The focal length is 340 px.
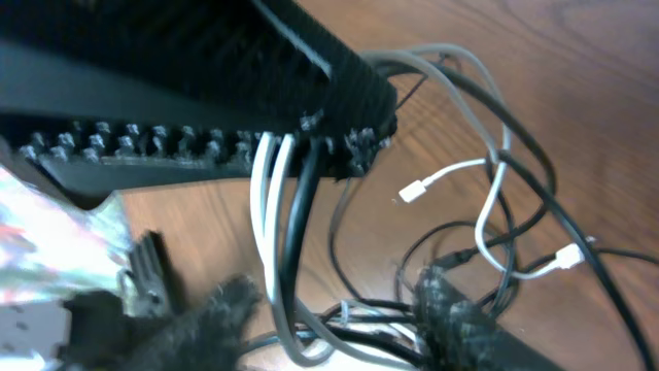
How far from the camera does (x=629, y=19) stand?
351 millimetres

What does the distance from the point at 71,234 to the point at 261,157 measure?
1.10m

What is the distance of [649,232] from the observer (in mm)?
278

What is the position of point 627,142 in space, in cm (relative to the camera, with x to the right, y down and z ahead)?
(28.2, -3.9, 30.9)

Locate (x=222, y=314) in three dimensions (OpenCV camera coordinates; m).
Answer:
(-0.023, 0.029, 0.073)

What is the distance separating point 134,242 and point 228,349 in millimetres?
610

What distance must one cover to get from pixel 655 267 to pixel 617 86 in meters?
0.18

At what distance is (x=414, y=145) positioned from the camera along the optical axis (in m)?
0.42

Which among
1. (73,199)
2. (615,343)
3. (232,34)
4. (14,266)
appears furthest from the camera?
(14,266)

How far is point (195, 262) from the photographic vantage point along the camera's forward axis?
528mm

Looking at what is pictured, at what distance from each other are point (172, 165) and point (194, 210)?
21.20 inches

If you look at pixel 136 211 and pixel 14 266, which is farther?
pixel 14 266

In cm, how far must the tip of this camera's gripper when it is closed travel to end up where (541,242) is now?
29.8

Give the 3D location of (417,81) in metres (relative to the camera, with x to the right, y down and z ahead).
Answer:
(0.123, -0.138, 0.451)

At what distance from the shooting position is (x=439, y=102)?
424 millimetres

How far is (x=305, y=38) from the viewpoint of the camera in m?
0.07

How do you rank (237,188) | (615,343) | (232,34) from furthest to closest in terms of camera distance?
(237,188) → (615,343) → (232,34)

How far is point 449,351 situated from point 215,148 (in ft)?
0.22

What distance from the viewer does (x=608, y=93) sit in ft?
1.09

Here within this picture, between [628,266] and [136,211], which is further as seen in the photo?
[136,211]

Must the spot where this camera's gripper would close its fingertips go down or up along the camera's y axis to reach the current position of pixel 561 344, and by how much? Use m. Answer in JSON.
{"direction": "down", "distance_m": 0.100}

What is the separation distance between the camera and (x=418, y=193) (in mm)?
391

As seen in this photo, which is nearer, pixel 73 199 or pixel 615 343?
pixel 73 199

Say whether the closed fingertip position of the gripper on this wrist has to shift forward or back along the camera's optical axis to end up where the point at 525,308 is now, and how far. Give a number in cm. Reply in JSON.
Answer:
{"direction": "forward", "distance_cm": 20.4}

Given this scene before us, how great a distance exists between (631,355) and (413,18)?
465 millimetres

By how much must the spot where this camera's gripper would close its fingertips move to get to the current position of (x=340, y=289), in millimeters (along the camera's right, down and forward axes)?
(17, 89, 298)

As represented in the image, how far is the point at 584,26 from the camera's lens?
1.216 ft
